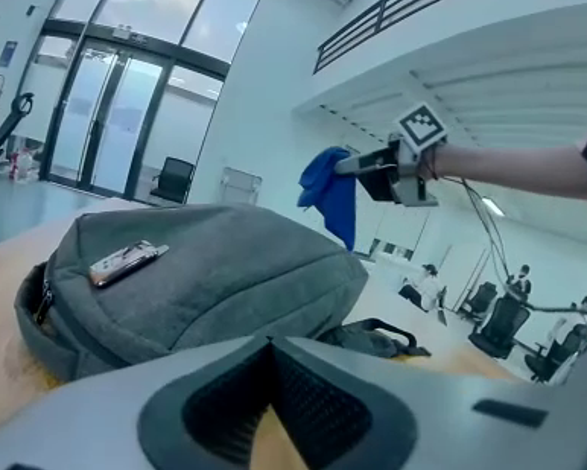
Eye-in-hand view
Q1. From this vantage point, how far off is the surface at (215, 198)?
A1. About 3.48m

Q2. What's the length of the vector from the surface at (250, 116) to the surface at (155, 330)?
A2. About 3.82m

Q3. Distance from camera to the surface at (145, 60): does it exceed 2m? Reply YES or NO.
A3. YES

Q4. Give me the depth of the surface at (195, 192).
A4. About 3.34m

Q5. Need depth of the surface at (306, 9) from the camera.
A5. About 3.08m

